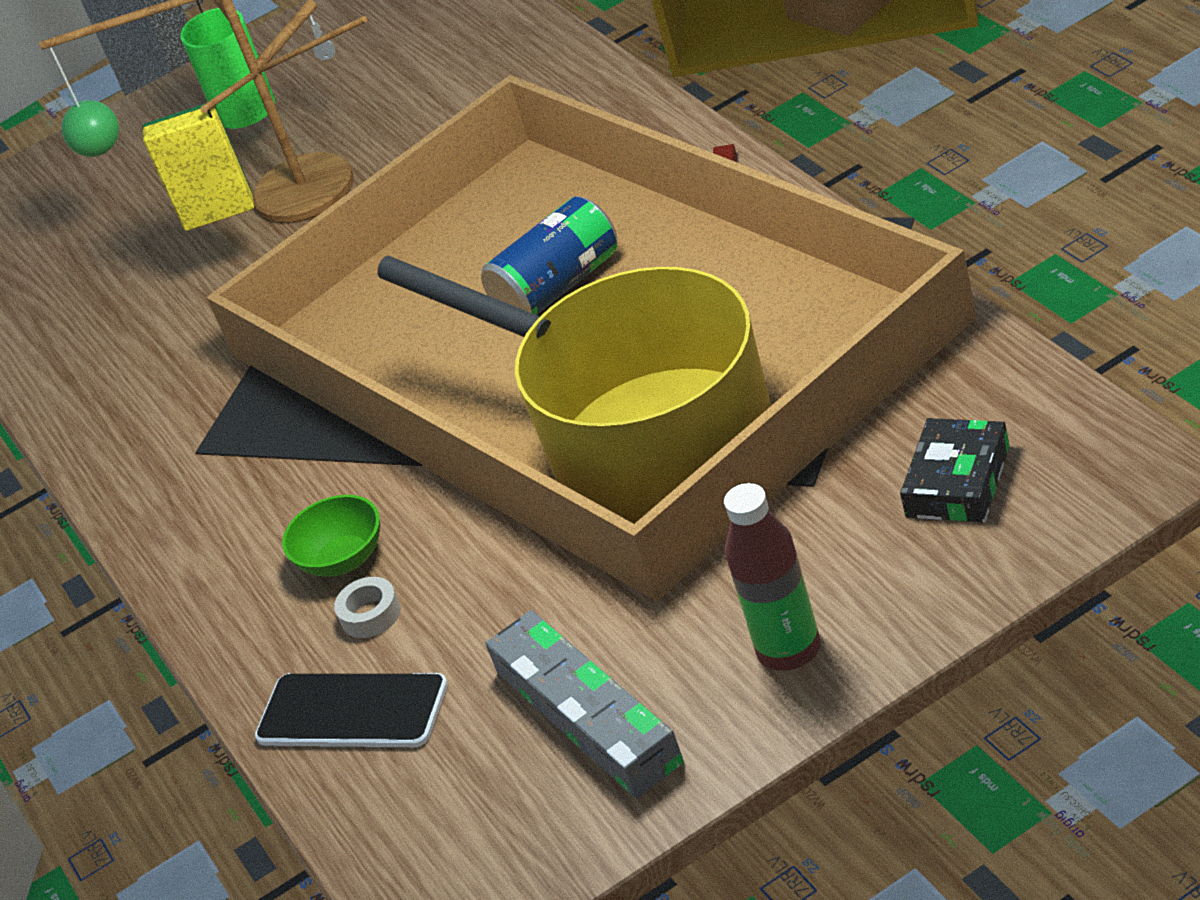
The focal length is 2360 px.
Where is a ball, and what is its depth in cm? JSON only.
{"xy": [90, 128], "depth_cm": 235.5}
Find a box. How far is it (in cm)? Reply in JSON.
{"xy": [585, 703], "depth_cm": 177.6}
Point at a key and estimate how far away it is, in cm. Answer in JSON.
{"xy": [322, 47], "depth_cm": 242.5}
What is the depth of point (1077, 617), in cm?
292.5
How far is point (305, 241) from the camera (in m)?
2.28
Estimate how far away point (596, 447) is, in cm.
190.4
